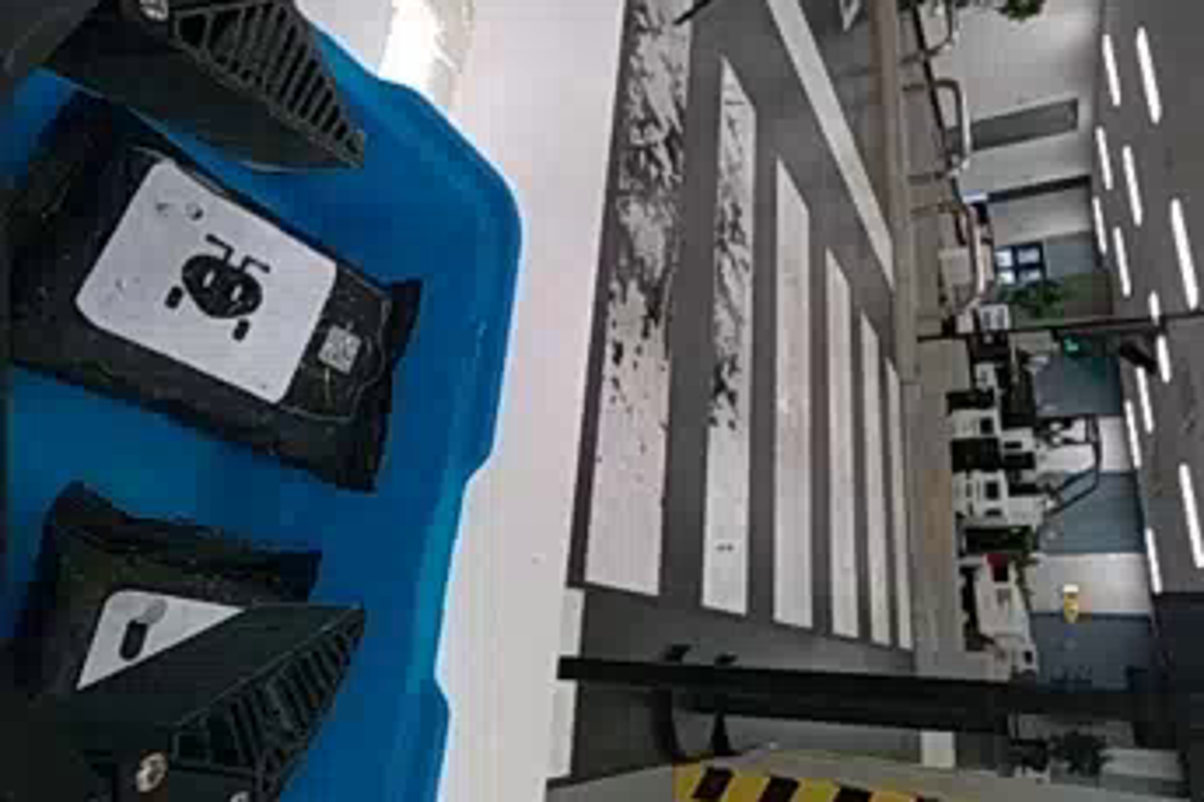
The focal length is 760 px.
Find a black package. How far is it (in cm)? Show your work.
Pixel: (183, 306)
Edges: (166, 411), (244, 205)
Apparent size = √((244 - 166)² + (411 - 205)²) = 220 px
Physical size ≈ 6.9 cm
Distance from the camera = focal length × physical size / apparent size = 760 × 6.9 / 220 = 23.8 cm
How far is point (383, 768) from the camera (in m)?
0.241
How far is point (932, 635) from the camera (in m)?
5.341
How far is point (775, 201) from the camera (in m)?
3.508
